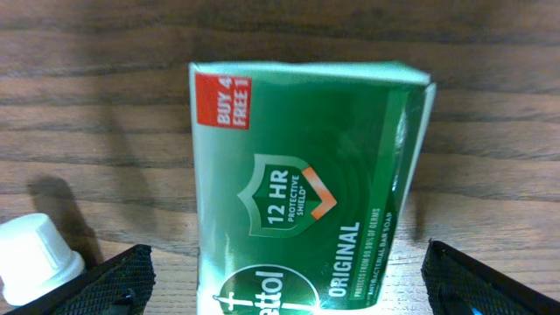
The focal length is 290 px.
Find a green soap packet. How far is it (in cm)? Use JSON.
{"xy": [310, 129], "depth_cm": 6.2}
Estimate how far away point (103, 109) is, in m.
0.091
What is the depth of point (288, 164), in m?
0.064
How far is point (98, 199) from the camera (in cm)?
10.2
